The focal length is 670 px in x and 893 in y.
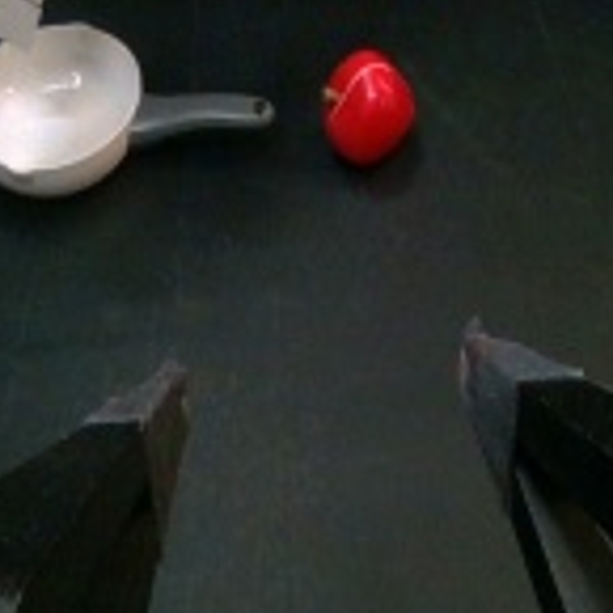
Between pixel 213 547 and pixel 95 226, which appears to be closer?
pixel 213 547

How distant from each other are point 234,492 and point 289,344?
0.245 feet

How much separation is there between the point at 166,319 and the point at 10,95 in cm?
19.1

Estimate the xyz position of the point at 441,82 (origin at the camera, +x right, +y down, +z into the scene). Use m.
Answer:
(0.103, -0.128, 0.498)

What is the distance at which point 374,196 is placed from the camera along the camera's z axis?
1.445ft

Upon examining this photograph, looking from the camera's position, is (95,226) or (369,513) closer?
(369,513)

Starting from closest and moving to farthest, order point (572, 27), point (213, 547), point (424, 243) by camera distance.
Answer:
point (213, 547)
point (424, 243)
point (572, 27)

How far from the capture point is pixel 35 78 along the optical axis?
48.1 cm

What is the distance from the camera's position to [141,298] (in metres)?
0.404

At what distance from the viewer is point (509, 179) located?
44.4 cm

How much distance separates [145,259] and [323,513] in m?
0.170

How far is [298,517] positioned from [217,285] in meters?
0.126

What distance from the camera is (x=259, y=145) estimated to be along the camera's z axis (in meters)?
0.467

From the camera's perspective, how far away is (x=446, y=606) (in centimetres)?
31.0

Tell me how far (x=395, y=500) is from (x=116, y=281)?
0.648ft

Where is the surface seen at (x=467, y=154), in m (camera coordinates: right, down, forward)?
(0.112, -0.080, 0.458)

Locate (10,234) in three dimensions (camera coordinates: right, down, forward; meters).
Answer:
(-0.193, -0.035, 0.432)

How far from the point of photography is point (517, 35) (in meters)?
0.524

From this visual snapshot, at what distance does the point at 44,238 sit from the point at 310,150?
0.601ft

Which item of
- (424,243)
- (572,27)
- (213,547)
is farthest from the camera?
(572,27)

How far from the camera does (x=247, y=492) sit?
0.340 m

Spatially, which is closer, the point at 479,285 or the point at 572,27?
the point at 479,285

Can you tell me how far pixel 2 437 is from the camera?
36.0 cm
